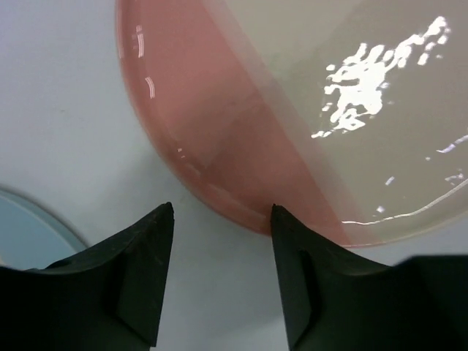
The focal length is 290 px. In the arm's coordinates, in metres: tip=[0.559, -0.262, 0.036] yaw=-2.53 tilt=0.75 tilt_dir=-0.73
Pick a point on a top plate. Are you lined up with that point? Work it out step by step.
Top plate: at (320, 109)
Going straight down, the gripper lands at: (227, 207)
Gap right in the picture ≈ 0.047 m
Gap up in the picture ≈ 0.051 m
Picture right, in the arm's axes = (cos(yaw), sin(yaw)) = (cos(-2.53), sin(-2.53)) = (-0.819, -0.574)
Picture up, in the arm's axes = (-sin(yaw), cos(yaw)) = (0.574, -0.819)
Move = gap right * picture right + gap up * picture up = 0.047 * (-0.819, -0.574) + 0.051 * (0.574, -0.819) = (-0.009, -0.069) m
Target = tip + move = (0.559, -0.262) + (-0.009, -0.069) = (0.550, -0.331) m
Distance to move = sqrt((-0.009)^2 + (-0.069)^2) = 0.070 m
Lined up (within 0.02 m)? 0.070 >= 0.02, so no
